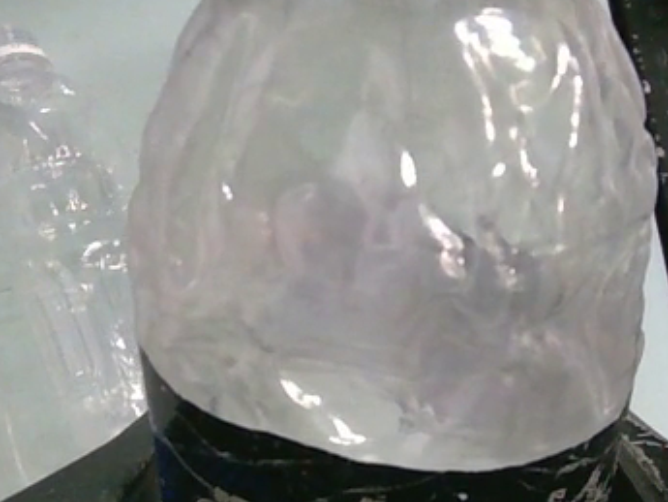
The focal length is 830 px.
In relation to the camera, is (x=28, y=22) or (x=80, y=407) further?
(x=28, y=22)

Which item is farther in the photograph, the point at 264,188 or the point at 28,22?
the point at 28,22

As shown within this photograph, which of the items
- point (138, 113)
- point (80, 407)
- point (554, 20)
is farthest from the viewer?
point (138, 113)

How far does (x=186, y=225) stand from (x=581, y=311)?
0.120 feet

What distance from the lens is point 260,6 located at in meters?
0.07

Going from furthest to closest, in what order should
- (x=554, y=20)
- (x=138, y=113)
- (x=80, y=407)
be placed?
(x=138, y=113), (x=80, y=407), (x=554, y=20)

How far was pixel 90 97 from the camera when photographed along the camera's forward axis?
17.27 inches

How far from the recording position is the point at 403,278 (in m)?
0.07

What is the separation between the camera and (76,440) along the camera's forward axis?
1.298 ft

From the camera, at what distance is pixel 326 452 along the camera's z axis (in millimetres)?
73

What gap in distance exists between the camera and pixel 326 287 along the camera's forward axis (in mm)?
71

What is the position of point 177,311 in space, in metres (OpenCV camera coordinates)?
(-0.014, 0.006, 0.079)

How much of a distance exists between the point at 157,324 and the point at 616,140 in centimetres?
4.6

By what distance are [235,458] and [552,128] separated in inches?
1.62

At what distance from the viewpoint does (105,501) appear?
3.56 inches

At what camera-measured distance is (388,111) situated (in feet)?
0.23

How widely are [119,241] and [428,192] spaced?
36.5cm

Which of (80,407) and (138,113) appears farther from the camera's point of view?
(138,113)

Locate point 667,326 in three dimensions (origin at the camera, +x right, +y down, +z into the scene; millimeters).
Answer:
(150, 34, 360)

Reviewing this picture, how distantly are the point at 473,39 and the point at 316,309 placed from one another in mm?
26

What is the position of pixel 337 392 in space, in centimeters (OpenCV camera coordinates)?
(0.1, 1.2, 7.2)

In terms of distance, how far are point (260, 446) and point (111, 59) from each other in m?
0.40

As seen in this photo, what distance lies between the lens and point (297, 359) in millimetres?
72
